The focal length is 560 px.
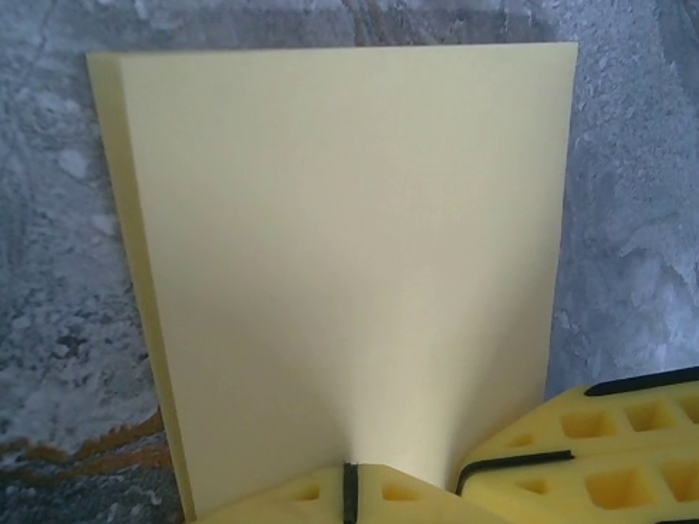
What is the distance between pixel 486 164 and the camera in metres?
0.082

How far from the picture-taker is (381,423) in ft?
0.259

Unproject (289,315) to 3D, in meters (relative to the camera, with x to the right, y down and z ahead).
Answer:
(-0.007, 0.006, 0.063)

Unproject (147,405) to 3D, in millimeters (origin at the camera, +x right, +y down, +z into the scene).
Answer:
(-20, 14, 53)

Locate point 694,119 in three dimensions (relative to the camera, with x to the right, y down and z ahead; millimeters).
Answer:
(84, -35, 139)

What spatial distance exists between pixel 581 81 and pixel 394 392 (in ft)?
0.204

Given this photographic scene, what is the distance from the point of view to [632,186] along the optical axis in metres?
0.121

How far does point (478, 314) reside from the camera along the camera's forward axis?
0.294 feet

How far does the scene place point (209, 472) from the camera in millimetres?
59

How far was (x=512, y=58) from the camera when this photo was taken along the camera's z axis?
80 mm

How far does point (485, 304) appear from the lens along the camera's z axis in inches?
3.57

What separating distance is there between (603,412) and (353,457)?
60mm

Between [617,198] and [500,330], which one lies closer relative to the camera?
[500,330]

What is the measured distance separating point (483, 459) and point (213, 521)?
0.185 feet

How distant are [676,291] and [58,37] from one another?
0.539 ft

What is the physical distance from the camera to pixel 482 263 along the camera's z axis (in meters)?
0.087

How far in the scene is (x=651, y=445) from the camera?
0.321ft

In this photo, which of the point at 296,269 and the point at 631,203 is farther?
the point at 631,203

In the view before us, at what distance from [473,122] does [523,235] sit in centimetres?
2.5

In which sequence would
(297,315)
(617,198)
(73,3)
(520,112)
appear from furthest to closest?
(617,198)
(520,112)
(297,315)
(73,3)

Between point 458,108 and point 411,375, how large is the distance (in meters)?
0.038

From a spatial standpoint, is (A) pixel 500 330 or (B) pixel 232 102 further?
(A) pixel 500 330

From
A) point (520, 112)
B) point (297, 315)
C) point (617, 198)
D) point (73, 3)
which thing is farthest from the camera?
point (617, 198)
